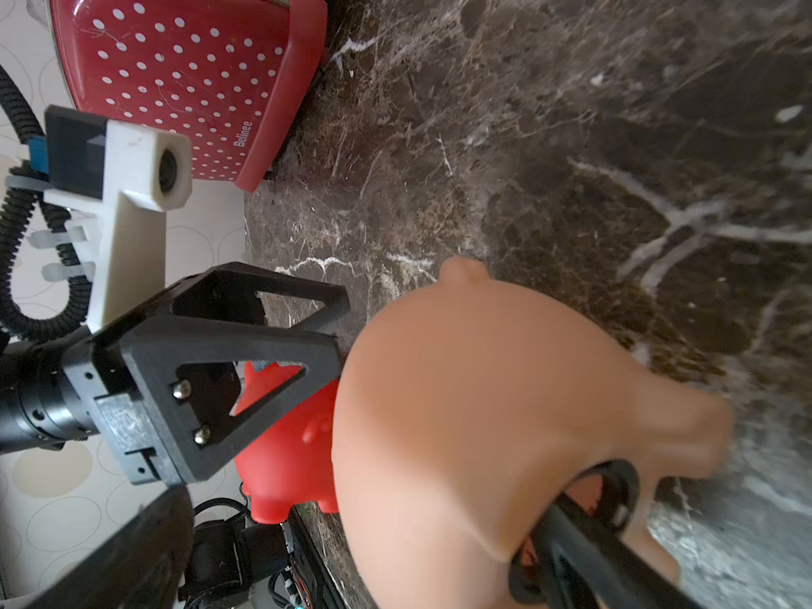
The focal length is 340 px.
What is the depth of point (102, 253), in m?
0.15
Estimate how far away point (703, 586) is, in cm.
11.5
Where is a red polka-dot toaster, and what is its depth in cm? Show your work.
Pixel: (203, 69)
Endpoints: (71, 95), (304, 95)
Size in the image = 304 - 71 = 233 px
Physical size ~ 19.8 cm
Distance = focal length * physical size / size in the image = 340 * 19.8 / 233 = 28.9 cm
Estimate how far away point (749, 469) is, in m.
0.10
